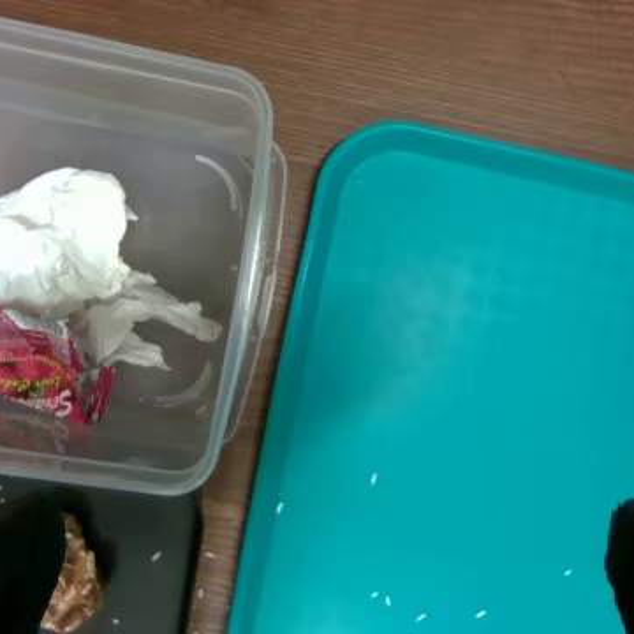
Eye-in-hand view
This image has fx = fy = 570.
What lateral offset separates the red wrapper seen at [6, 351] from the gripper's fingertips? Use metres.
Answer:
Looks like 0.166 metres left.
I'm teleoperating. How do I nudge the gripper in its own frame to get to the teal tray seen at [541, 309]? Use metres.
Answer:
The gripper should go 0.128 metres right, 0.080 metres down and 0.254 metres forward.
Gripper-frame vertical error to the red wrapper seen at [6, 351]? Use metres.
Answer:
Move 0.069 metres down.
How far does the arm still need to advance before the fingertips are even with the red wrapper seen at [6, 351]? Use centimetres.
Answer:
17.9 centimetres.
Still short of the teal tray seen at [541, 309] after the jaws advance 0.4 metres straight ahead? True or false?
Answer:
false
